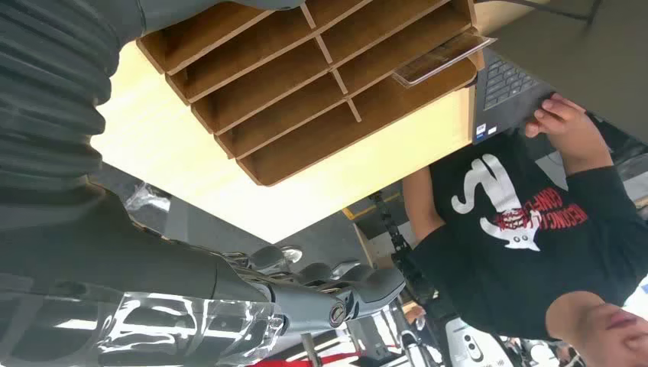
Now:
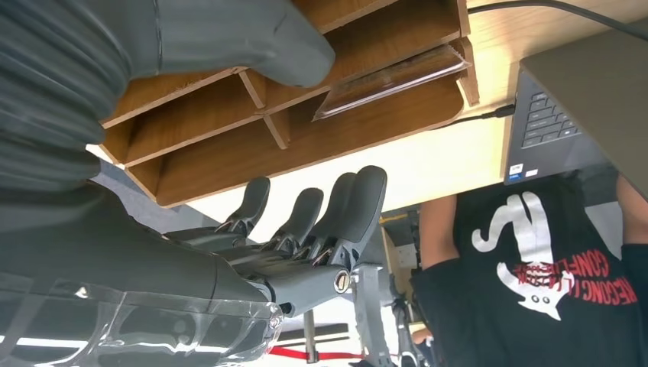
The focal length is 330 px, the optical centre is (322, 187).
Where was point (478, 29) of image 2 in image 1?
hidden
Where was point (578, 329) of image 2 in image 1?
[555, 253]
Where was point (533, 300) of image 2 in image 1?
[516, 241]
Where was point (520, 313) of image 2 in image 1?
[508, 254]
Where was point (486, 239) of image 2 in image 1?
[464, 202]
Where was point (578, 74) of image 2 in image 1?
[521, 43]
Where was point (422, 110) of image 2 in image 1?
[450, 77]
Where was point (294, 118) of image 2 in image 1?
[357, 102]
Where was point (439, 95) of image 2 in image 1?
[460, 65]
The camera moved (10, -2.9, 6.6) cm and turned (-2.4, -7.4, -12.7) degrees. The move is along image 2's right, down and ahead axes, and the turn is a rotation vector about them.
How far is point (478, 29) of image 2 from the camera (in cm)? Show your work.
In image 1: hidden, so can't triangulate
Depth by eye: about 31.2 cm
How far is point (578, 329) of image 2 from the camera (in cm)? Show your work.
In image 1: (555, 253)
Lens distortion: small
Corrected for the turn = (555, 253) rotated by (2.4, 7.4, 12.7) degrees = (600, 304)
Disparity in y = 304 - 329 = -25 px
Pixels from centre = 304 - 187 = 117 px
Depth = (focal length * move down - pixels from centre * move ahead) / disparity = (330 * (-2.9) - 117 * 6.6) / (-25) = (-957 - 772.2) / (-25) = -1729.2 / (-25) = 69.2 cm
